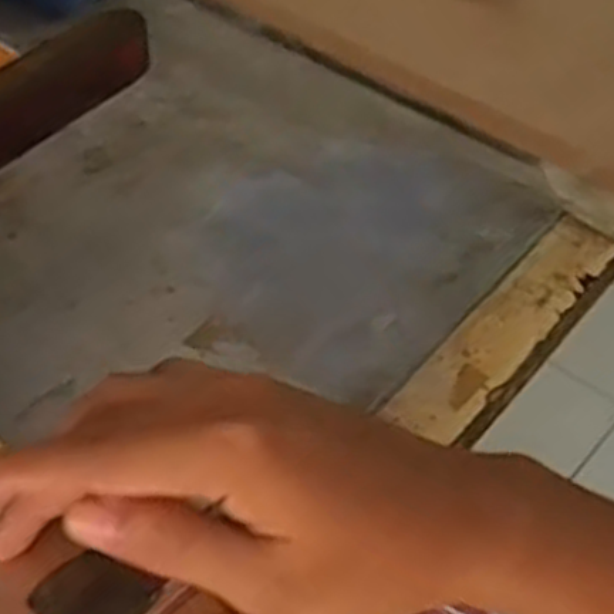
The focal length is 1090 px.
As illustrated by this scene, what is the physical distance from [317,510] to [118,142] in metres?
0.318

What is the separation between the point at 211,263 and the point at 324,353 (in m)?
0.073

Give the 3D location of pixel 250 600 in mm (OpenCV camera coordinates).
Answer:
(-17, 87, 321)

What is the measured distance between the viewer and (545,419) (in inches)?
68.76

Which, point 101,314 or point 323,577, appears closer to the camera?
point 323,577

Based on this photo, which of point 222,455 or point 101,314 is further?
point 101,314

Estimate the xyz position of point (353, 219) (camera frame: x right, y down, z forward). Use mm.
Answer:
(22, -43, 541)

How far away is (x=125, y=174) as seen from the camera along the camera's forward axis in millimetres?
565

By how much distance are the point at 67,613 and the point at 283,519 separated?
88 mm

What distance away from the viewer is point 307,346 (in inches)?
19.34

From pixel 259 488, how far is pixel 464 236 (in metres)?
0.258

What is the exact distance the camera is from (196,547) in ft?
1.050

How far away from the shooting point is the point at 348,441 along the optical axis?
1.114 ft

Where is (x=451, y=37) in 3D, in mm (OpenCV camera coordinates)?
(85, -161, 663)

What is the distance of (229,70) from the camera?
62.8 centimetres

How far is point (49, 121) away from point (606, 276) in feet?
0.920

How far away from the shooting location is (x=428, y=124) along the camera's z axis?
613mm

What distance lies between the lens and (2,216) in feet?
1.766

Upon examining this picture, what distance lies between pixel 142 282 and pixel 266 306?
0.059m

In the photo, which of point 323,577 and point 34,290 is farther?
point 34,290

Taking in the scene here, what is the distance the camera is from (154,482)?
32.2 centimetres
